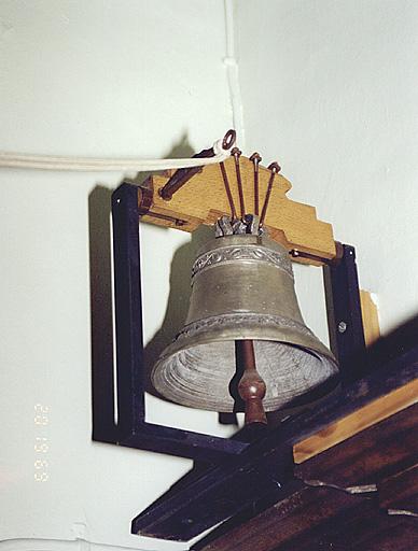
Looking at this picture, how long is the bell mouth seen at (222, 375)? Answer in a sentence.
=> The length of the bell mouth seen at (222, 375) is about 0.30 m.
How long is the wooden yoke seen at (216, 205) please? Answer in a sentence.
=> At its longest, the wooden yoke seen at (216, 205) measures roughly 0.33 m.
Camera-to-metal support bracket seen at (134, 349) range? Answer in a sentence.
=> From the lens, the metal support bracket seen at (134, 349) is about 2.36 m away.
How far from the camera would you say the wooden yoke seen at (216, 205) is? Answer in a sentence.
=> The estimated depth of the wooden yoke seen at (216, 205) from the camera is 2.53 m.
